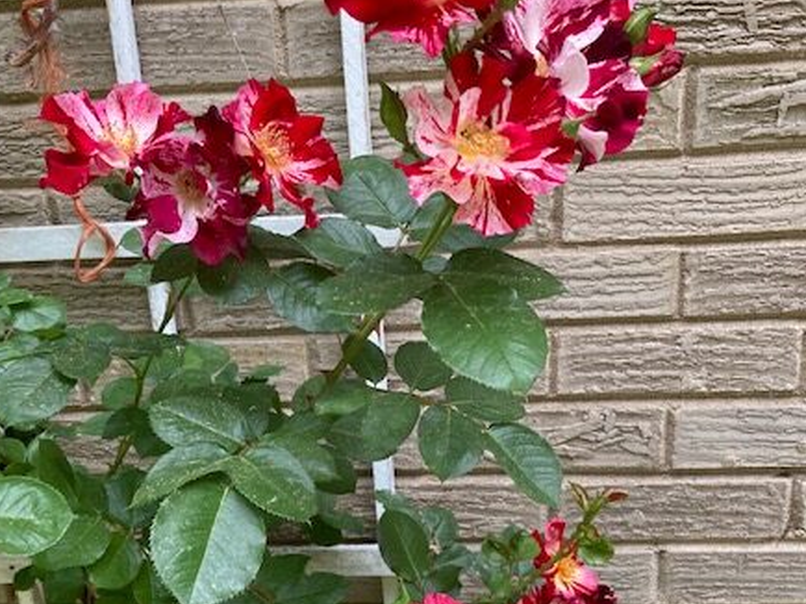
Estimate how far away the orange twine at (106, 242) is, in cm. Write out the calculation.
Edges: (80, 197), (81, 282)
Physical span: about 6.8 cm
Span in the image = sqrt((81 - 80)^2 + (282 - 197)^2) = 85 px
Focal length: about 1000 px
Distance from the camera = focal length * physical span / span in the image = 1000 * 6.8 / 85 = 80.0 cm
